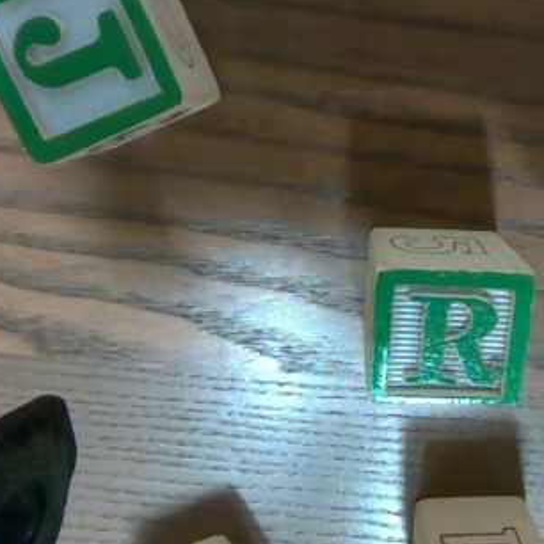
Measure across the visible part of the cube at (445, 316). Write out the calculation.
True size ≈ 3.1 cm
Edges: (365, 313), (530, 320)
Size in pixels = √((530 - 365)² + (320 - 313)²) = 165 px
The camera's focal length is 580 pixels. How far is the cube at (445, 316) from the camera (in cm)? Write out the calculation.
Distance = focal length × true size / size in pixels = 580 × 3.1 / 165 = 10.9 cm
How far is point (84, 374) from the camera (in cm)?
14.3
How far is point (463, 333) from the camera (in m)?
0.108
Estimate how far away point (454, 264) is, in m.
0.108
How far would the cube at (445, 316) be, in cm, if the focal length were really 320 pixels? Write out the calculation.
Distance = focal length × true size / size in pixels = 320 × 3.1 / 165 = 6.0 cm
